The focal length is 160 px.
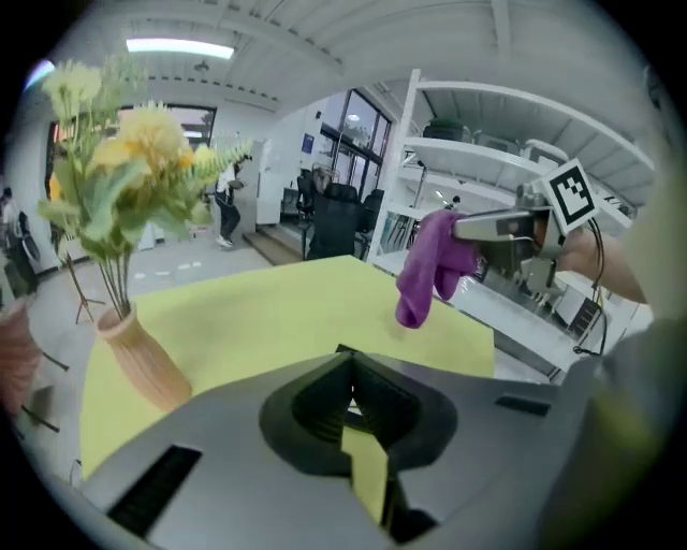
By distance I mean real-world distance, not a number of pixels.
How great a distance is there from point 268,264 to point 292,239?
796 millimetres

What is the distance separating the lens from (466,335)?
35.1cm

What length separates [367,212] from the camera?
2261 millimetres

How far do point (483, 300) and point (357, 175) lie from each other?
5779mm

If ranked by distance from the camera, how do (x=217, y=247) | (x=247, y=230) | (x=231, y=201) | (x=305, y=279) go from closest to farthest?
(x=305, y=279), (x=231, y=201), (x=217, y=247), (x=247, y=230)

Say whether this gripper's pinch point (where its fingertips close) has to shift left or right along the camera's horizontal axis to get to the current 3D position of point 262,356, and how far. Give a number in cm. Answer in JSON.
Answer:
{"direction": "left", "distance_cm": 13.7}

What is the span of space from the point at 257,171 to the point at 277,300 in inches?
133.04

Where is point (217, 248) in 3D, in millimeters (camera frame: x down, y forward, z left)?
(-431, 2282, 2161)

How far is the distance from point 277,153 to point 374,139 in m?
4.13

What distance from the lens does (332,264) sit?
593 millimetres

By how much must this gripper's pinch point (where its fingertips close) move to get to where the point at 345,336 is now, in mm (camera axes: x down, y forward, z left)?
(65, 186, 11)

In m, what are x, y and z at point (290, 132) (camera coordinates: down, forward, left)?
(-3.230, 2.891, 1.281)

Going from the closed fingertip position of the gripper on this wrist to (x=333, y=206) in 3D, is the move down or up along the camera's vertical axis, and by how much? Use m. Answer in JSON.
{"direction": "up", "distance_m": 0.752}

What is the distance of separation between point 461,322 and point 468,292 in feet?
2.66

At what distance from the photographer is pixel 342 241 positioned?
1.75 metres

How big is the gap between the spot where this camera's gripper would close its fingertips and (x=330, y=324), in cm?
21.5

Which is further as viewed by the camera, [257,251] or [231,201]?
[257,251]

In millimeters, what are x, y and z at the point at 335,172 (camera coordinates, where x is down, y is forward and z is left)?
(-3089, 4435, 341)

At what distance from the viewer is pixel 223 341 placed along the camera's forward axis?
0.712 ft

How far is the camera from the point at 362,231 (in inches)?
96.31

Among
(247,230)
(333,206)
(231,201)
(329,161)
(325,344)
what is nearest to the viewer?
(325,344)

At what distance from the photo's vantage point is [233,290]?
33.5cm

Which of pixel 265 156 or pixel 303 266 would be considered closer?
pixel 303 266

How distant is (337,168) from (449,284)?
5420mm

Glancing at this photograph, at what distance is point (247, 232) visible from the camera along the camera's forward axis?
2.94m

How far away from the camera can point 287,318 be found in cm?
30.4

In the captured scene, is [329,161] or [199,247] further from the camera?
[329,161]
